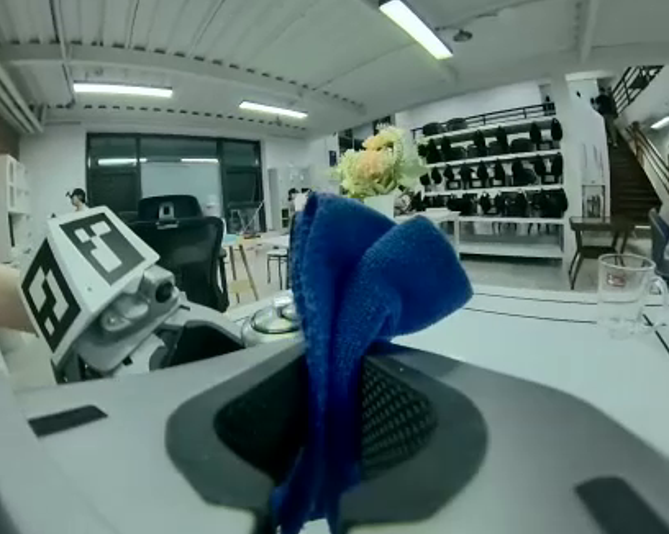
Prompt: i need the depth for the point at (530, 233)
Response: 3.12 m

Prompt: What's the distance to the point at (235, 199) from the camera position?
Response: 4.25 m

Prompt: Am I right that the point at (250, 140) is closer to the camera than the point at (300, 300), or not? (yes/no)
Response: no

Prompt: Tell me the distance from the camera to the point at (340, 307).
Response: 0.10 m

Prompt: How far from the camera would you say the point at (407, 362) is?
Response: 0.09 m

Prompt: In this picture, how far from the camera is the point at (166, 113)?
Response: 3.19 m

